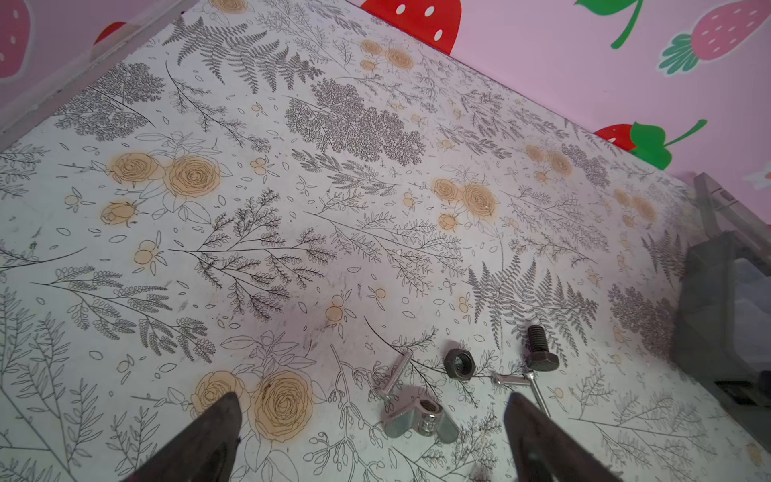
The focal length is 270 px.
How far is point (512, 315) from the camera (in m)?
0.253
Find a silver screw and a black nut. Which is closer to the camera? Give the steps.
Silver screw: pixel (384, 394), depth ~ 19.0 cm
Black nut: pixel (459, 362), depth ~ 21.9 cm
Comparison: 19.0 < 21.9
Closer to the camera: silver screw
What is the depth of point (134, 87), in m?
0.244
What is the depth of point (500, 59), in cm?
41.2
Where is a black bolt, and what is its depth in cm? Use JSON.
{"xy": [542, 360], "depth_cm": 22.2}
